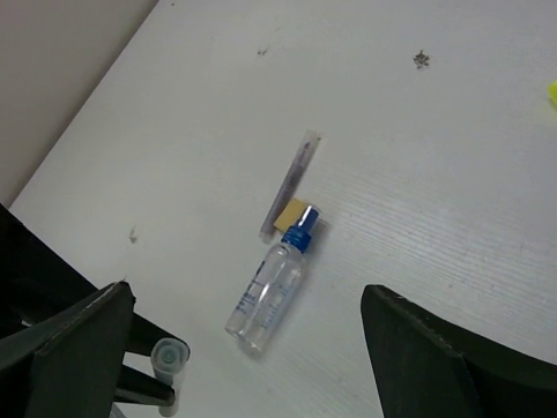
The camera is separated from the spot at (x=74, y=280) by 16.0 cm.
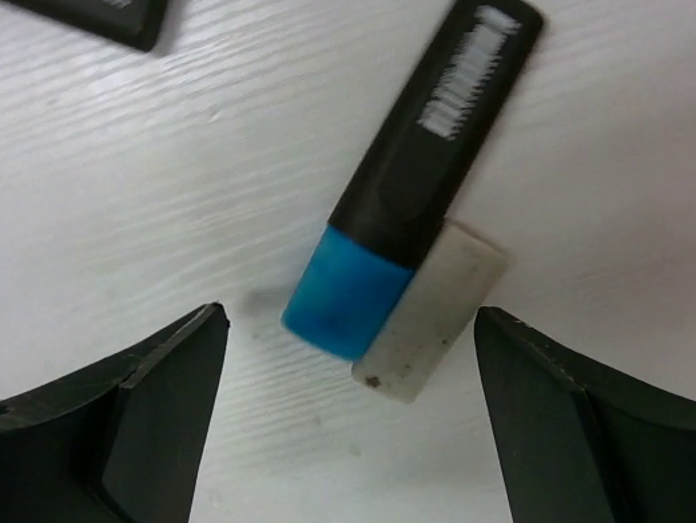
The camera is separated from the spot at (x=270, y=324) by 16.2 cm.
